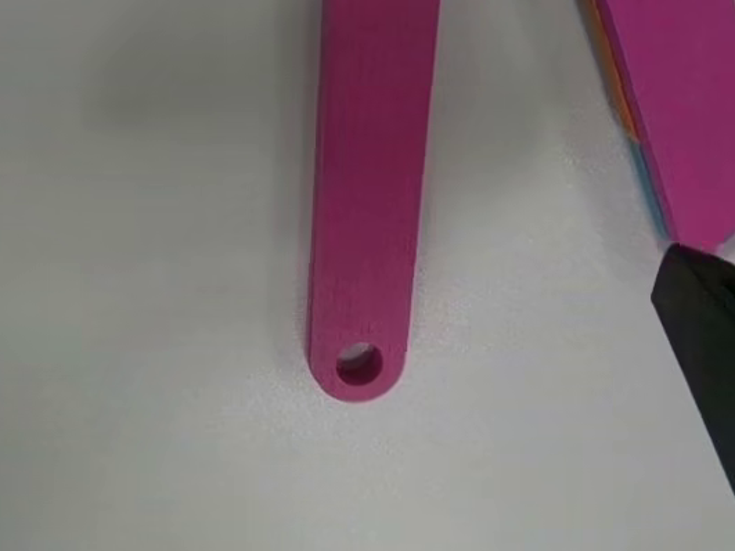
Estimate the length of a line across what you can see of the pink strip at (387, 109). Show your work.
Physical span ~ 1.8 cm
Endpoints: (320, 105), (428, 112)
Span in pixels = sqrt((428 - 320)**2 + (112 - 105)**2) = 108 px
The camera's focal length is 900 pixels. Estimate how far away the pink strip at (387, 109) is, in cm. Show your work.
Distance from the camera = focal length * physical span / span in pixels = 900 * 1.8 / 108 = 15.0 cm
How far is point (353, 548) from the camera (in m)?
0.19
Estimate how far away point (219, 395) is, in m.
0.17
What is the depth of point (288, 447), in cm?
18.0
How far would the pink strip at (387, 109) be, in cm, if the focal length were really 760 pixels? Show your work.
Distance from the camera = focal length * physical span / span in pixels = 760 * 1.8 / 108 = 12.7 cm
